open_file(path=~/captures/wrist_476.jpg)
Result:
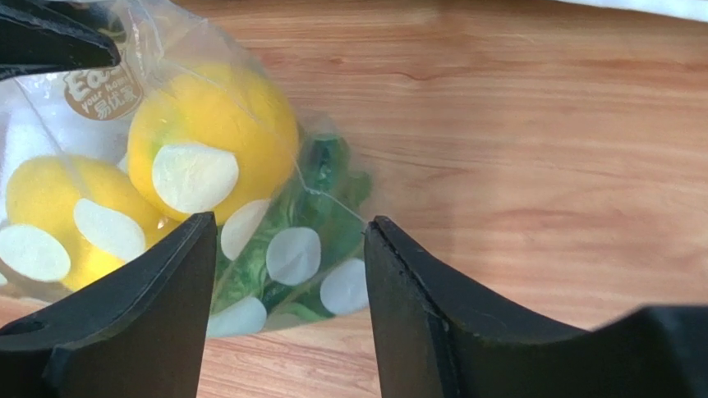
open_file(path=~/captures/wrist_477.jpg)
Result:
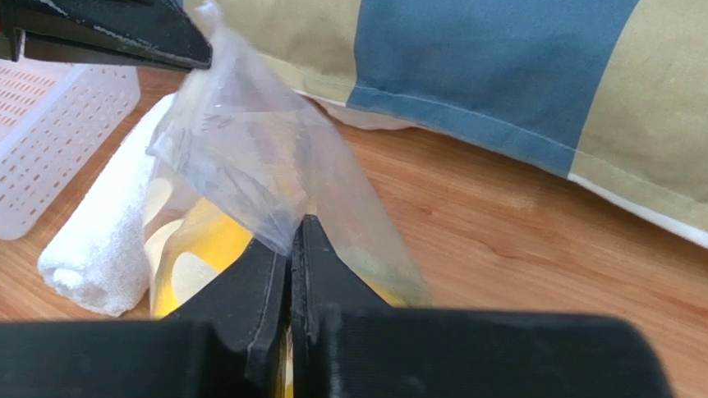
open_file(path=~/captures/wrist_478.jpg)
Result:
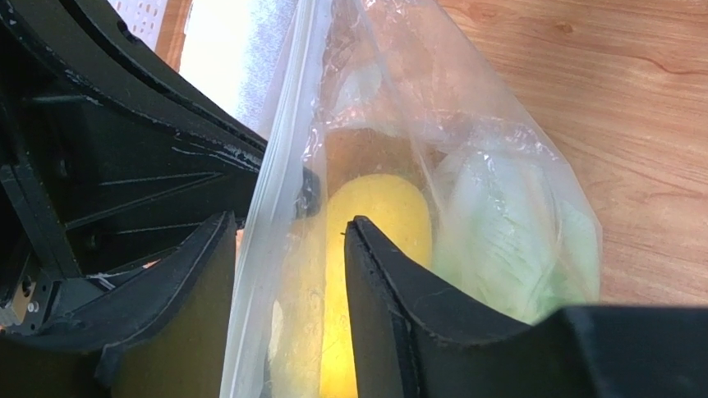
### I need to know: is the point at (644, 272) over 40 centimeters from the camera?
no

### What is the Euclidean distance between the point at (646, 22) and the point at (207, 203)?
about 27.4 centimeters

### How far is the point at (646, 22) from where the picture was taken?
about 31.0 centimeters

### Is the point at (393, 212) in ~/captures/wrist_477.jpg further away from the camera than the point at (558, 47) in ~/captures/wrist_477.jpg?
yes

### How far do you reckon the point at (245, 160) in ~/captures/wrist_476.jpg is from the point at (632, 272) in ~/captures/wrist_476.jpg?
about 22.8 centimeters

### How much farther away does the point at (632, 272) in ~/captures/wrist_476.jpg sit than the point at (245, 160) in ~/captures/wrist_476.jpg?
about 12.3 centimeters

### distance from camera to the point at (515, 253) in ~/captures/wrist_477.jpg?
about 37.6 centimeters

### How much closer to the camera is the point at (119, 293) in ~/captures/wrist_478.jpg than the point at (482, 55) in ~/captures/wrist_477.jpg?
24.3 centimeters

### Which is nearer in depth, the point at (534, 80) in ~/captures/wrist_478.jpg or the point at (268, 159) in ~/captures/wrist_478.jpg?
the point at (268, 159) in ~/captures/wrist_478.jpg

